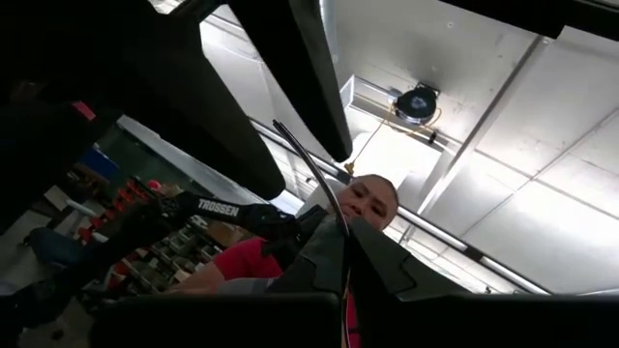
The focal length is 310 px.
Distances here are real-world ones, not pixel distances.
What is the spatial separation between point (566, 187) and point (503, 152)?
0.496 m

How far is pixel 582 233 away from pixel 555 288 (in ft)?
3.615

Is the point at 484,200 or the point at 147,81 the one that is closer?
the point at 147,81

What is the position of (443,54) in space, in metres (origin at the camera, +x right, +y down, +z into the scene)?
(0.880, -0.821, 2.086)

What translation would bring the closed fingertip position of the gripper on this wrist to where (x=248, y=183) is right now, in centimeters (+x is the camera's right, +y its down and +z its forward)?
(-3.0, -1.7, -1.3)

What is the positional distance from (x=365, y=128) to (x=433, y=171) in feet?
2.587

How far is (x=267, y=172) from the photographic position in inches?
3.91

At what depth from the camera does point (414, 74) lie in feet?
7.705

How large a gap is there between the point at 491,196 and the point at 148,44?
10.351ft

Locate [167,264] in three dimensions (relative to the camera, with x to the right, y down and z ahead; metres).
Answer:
(-1.192, 0.721, 2.575)

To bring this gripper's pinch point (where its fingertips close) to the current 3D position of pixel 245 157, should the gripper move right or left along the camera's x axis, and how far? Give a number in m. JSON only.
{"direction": "left", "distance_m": 0.030}

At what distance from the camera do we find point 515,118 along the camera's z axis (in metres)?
2.089

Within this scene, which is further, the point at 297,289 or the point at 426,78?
the point at 426,78

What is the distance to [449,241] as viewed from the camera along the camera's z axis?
7.800 feet

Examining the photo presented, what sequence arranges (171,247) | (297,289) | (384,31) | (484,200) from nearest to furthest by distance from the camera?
(297,289) < (384,31) < (171,247) < (484,200)

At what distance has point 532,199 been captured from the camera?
2.534 meters

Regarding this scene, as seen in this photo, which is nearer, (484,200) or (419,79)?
(419,79)

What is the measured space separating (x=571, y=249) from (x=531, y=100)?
1.629m

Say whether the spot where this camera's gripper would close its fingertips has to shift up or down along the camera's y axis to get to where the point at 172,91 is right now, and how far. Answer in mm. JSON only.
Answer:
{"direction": "up", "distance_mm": 41}

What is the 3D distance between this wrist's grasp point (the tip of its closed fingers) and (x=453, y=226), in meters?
3.742

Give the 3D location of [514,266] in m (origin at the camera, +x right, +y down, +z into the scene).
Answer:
(2.189, 0.967, 3.365)

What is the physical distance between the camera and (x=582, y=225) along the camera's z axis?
243.3 cm

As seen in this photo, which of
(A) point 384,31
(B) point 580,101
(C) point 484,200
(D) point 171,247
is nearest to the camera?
(B) point 580,101

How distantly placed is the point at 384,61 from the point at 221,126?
2.553 meters

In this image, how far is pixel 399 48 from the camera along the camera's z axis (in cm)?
224.9

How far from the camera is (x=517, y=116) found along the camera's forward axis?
6.768ft

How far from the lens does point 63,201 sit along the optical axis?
2.914m
